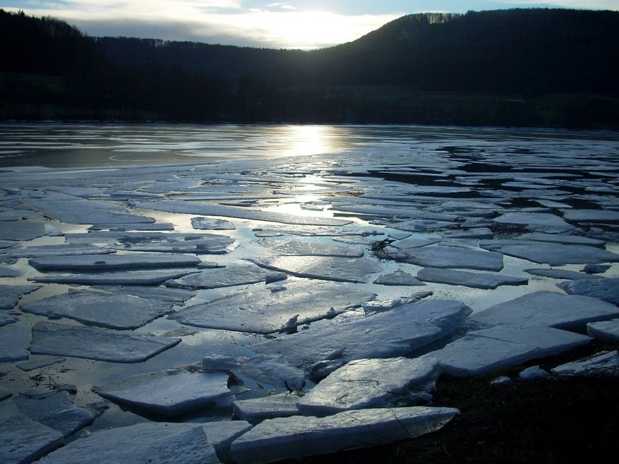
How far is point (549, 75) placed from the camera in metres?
69.4

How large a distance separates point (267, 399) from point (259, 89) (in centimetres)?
5263

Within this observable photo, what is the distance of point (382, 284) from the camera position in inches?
160

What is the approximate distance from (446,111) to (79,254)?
176 feet

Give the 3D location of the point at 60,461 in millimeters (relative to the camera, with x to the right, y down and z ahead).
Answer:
(-808, 745, 1931)

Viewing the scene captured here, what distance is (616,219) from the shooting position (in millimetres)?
6625

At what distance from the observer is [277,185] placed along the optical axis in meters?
9.20

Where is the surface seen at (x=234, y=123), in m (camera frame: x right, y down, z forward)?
(-5.56, -8.10, 44.03)

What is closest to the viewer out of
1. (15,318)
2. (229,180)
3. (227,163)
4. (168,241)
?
(15,318)

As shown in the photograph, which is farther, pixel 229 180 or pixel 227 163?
pixel 227 163

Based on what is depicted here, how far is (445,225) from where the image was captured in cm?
616

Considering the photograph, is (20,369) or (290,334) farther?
(290,334)

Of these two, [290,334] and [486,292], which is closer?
[290,334]

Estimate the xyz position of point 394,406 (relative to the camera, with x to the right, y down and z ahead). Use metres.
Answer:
(0.33, 0.68, 2.34)

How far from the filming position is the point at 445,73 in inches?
2959

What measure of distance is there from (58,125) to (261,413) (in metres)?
33.0

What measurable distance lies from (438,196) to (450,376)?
5.82 meters

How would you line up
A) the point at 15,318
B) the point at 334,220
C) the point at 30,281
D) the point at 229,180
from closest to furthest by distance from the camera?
1. the point at 15,318
2. the point at 30,281
3. the point at 334,220
4. the point at 229,180

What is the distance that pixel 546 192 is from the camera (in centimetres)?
892

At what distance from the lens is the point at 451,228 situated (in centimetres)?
602

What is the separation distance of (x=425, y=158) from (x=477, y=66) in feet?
218

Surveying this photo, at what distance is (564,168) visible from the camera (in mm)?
12803

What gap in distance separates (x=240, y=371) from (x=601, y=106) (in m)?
52.9
